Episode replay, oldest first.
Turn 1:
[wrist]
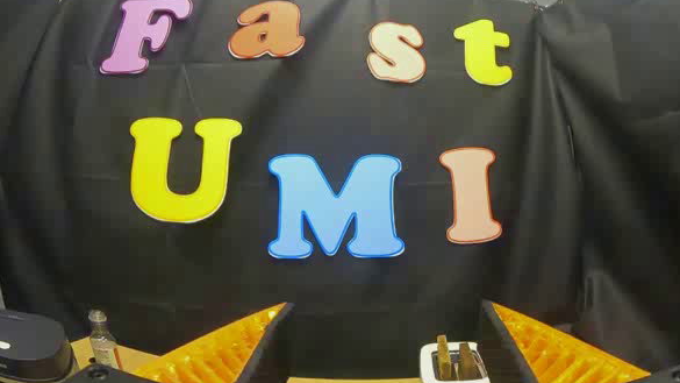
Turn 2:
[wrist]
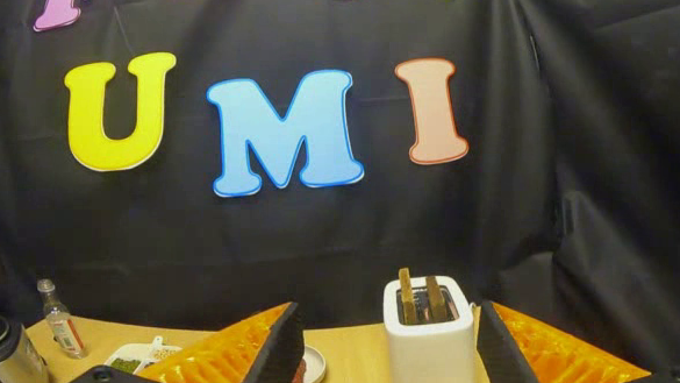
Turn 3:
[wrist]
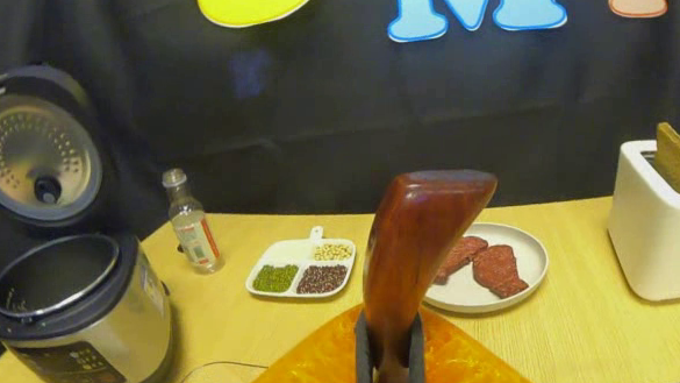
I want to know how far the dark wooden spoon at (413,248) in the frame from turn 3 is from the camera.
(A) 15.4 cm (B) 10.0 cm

(B)

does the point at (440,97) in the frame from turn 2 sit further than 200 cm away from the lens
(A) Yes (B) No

(B)

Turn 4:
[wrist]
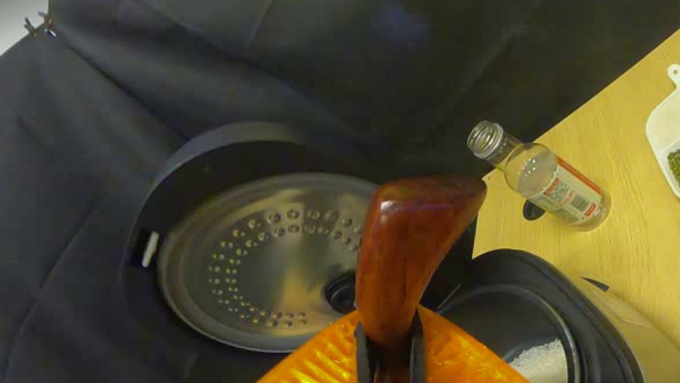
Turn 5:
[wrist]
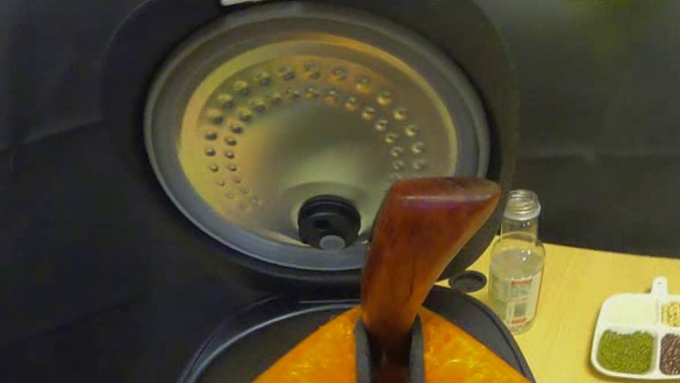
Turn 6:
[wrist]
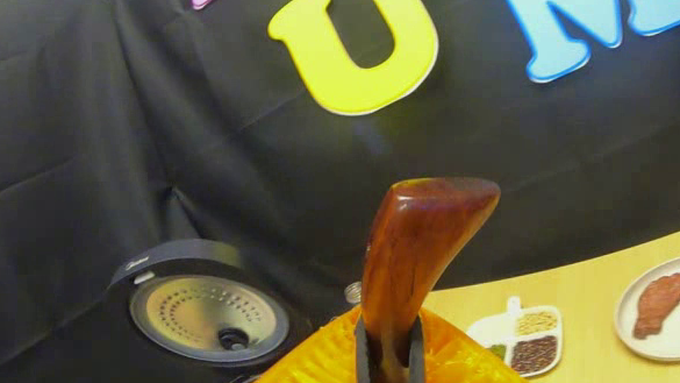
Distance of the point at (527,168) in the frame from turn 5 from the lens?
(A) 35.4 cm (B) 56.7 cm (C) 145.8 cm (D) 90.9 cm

(B)

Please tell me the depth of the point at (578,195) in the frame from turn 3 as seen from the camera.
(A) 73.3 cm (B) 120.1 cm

(A)

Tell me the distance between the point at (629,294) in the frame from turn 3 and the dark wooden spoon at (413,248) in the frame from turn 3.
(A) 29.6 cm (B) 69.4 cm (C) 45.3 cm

(C)

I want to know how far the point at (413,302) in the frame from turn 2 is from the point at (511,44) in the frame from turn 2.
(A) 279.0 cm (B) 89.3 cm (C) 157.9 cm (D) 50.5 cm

(B)

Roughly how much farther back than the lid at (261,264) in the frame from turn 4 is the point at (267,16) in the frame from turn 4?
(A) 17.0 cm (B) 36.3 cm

(B)

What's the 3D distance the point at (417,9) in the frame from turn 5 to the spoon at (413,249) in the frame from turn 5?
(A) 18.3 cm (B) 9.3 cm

(B)

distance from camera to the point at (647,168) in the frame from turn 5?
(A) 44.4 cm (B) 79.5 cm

(A)

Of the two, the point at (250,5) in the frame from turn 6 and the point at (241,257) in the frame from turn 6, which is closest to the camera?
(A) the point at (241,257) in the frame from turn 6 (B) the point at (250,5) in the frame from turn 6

(A)

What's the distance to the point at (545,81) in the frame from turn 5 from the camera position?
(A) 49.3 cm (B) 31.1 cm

(A)

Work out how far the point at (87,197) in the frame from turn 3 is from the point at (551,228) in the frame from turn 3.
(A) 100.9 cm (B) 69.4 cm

(B)

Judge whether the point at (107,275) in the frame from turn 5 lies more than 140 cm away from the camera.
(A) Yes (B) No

(B)

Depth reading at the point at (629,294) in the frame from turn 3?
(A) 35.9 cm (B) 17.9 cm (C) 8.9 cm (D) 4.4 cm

(A)

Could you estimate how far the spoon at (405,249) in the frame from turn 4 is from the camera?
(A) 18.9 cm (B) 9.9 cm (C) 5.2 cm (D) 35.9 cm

(B)

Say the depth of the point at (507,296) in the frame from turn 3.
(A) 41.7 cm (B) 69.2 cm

(A)

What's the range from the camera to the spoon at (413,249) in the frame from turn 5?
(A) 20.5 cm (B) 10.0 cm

(B)

